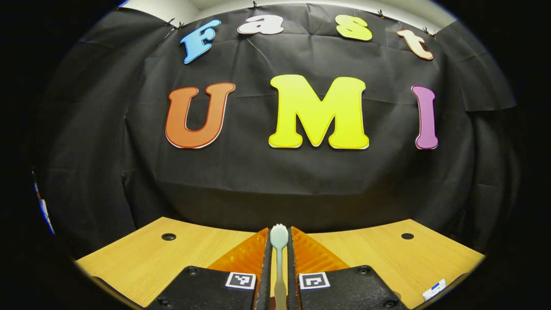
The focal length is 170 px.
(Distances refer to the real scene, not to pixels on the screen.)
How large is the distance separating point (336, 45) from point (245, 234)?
0.893m

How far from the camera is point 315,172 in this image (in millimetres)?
481

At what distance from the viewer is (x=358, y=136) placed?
47.9cm

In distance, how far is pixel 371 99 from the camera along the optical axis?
0.484m

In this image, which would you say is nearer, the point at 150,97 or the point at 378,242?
the point at 378,242

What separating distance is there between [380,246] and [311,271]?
1.460 ft

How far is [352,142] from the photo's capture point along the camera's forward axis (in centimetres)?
47.8

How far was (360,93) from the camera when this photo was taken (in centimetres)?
49.0

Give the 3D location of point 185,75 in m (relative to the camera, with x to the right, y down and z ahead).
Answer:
(-0.390, -0.391, 0.559)

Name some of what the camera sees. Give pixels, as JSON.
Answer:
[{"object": "pale toothbrush", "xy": [279, 260]}]

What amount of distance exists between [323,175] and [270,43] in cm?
62.7

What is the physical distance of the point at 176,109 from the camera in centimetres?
54.1

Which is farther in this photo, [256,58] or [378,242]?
[256,58]

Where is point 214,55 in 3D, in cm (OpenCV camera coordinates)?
(-27.1, -48.7, 56.1)

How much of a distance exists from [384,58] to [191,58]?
0.852 meters

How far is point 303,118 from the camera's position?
1.642 ft

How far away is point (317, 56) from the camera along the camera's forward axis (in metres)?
0.525
